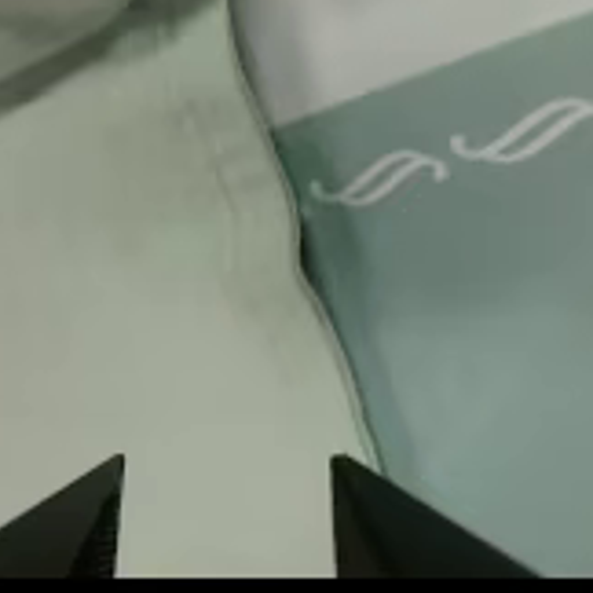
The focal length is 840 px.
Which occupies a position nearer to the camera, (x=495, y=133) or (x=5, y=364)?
(x=495, y=133)

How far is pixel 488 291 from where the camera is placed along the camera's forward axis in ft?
0.620

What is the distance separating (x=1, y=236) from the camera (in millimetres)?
253

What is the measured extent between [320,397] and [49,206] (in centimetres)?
9.8

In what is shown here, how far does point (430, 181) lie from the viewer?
0.620ft

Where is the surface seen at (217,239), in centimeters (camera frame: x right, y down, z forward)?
(-2.0, -1.5, 21.6)

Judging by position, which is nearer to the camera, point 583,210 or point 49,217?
point 583,210

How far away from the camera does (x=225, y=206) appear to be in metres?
0.213

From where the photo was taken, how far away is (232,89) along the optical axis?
203mm

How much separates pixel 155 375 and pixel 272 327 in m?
0.044

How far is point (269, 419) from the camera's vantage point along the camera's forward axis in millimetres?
223

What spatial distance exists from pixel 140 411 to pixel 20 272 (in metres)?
0.058

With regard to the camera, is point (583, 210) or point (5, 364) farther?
point (5, 364)

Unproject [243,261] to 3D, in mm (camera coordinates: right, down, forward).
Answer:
(-14, -9, 214)

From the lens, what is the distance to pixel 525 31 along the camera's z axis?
6.79 inches

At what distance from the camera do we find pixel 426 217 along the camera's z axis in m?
0.192

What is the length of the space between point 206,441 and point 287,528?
0.033 metres

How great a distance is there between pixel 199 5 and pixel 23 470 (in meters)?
0.162

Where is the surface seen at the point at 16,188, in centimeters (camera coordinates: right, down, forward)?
(-8.3, -3.2, 24.5)

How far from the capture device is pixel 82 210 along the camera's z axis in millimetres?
235

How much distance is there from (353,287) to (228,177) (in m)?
0.042
